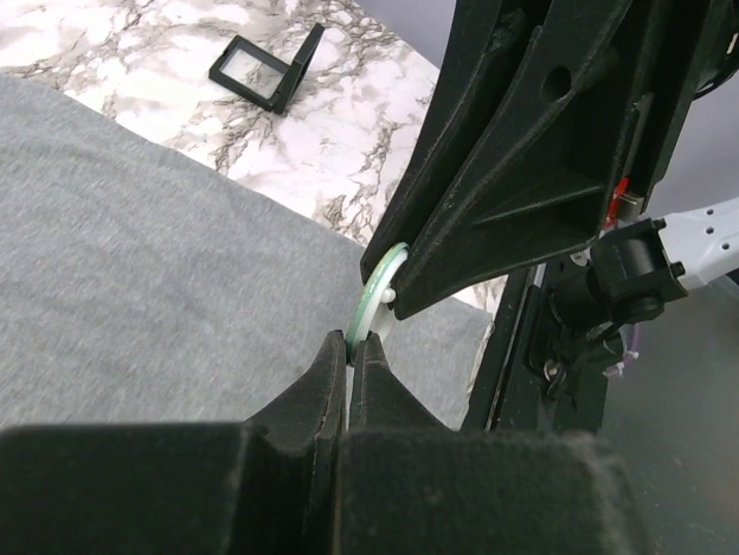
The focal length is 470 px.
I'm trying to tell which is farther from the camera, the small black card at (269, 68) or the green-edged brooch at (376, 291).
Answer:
The small black card
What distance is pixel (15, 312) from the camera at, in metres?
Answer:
Approximately 0.309 metres
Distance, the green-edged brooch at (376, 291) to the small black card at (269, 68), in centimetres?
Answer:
Approximately 45.5 centimetres
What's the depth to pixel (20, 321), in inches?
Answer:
Approximately 12.2 inches
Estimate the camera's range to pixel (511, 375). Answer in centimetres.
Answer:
Approximately 47.5 centimetres
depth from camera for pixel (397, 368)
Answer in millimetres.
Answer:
Approximately 421 millimetres
